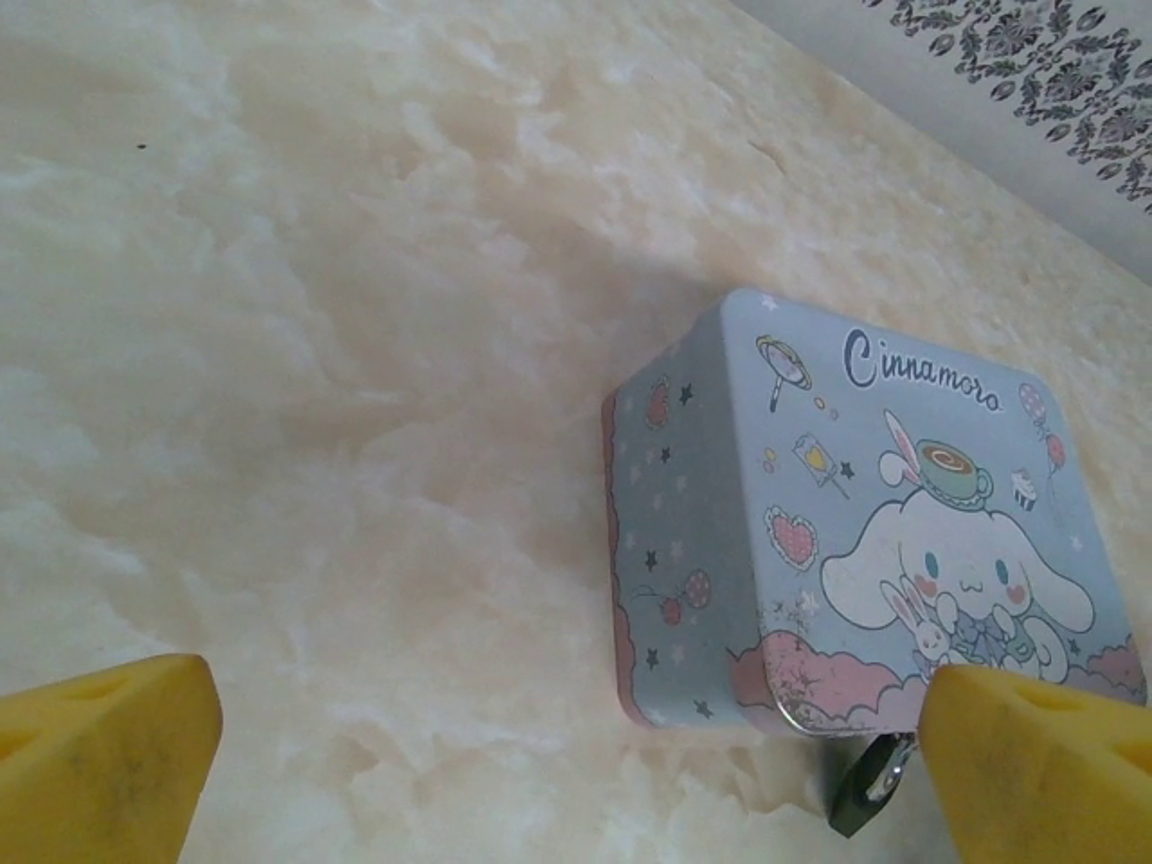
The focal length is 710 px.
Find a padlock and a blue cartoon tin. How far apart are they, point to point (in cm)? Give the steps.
Padlock: pixel (864, 792), depth ≈ 22.9 cm
Blue cartoon tin: pixel (864, 524), depth ≈ 20.7 cm
Gap across the image ≈ 9.1 cm
Depth gap = 22.9 − 20.7 = 2.2 cm
Straight-line distance = √(gap across the image² + depth gap²) = √(9.1² + 2.2²) = 9.4 cm
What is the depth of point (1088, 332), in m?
0.498
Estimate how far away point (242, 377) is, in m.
0.214
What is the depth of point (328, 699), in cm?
19.4
